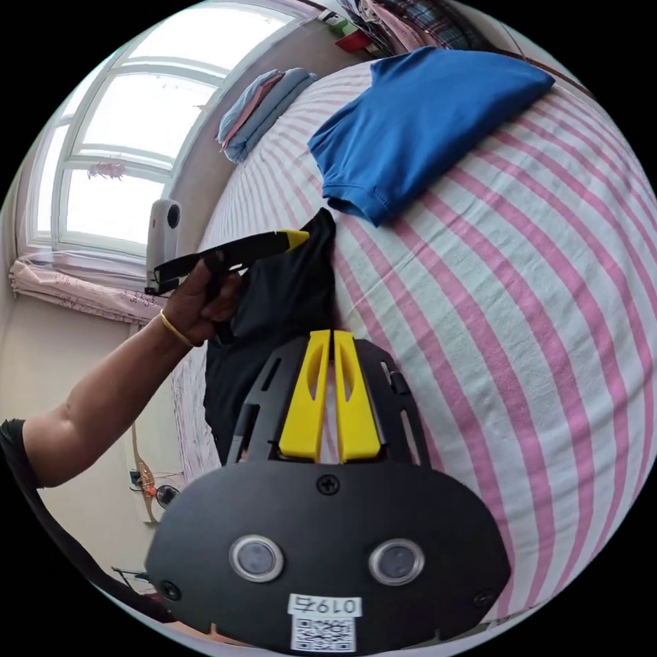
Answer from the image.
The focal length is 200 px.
(1) Find out if pixel (449, 345) is farther than 16 cm from the camera
Solution: no
(2) how far away is pixel (188, 223) from the camera in this shot
Give it in cm. Tell me briefly.
Solution: Around 124.3 cm.
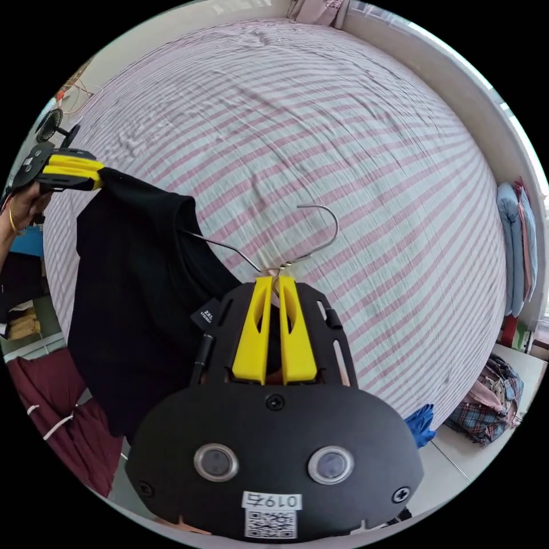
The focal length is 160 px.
(3) Find out if pixel (276, 200) is farther than 40 cm from the camera
Solution: no
(4) how far away is pixel (291, 136) from the camera in this shot
Give it in cm. Tell me briefly.
Solution: Around 18.0 cm.
